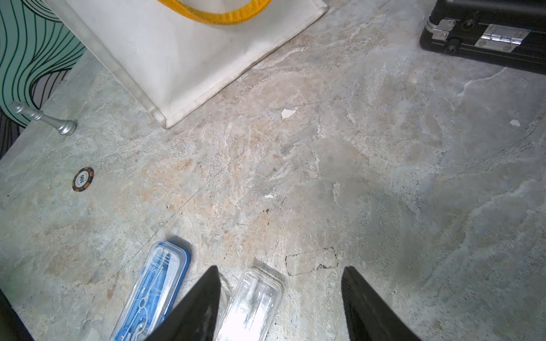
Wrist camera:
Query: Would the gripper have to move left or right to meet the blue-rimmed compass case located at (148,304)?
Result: For the blue-rimmed compass case located at (148,304), it's left.
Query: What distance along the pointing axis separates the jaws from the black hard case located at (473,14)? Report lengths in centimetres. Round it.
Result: The black hard case located at (473,14) is 18 centimetres ahead.
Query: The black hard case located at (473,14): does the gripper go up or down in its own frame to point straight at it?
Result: For pointing at the black hard case located at (473,14), the required vertical shift in the gripper frame is up.
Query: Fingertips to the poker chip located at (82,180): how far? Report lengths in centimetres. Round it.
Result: Close to 40 centimetres.
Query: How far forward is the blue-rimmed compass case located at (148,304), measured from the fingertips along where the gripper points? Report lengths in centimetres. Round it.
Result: Approximately 6 centimetres.
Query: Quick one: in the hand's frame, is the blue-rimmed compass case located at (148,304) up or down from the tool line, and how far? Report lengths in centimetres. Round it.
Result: The gripper's vertical error to the blue-rimmed compass case located at (148,304), expressed in its own frame, is 13 centimetres down.
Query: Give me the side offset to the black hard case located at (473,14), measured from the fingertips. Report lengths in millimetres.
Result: Probably 195 millimetres right.
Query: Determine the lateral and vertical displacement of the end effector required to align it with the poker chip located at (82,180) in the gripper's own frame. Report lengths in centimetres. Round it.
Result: Aligning the claw with the poker chip located at (82,180) in the gripper's own frame takes 33 centimetres left and 7 centimetres down.
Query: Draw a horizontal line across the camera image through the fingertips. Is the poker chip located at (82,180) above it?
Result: Yes.
